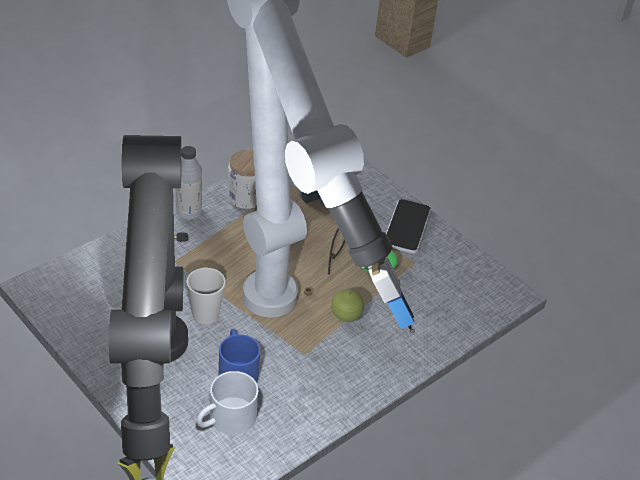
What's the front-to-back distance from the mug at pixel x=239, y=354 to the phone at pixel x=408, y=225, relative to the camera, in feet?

approx. 1.1 ft

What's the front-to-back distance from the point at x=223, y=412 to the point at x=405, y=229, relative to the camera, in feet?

approx. 1.5 ft

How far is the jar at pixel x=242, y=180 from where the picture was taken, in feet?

approx. 7.6 ft

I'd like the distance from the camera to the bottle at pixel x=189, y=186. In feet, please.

approx. 7.5 ft

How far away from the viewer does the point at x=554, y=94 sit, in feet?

approx. 13.9 ft

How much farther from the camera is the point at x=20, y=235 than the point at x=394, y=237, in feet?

approx. 3.5 ft

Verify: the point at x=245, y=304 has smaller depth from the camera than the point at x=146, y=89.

yes

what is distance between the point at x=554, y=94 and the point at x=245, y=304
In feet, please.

approx. 8.0 ft

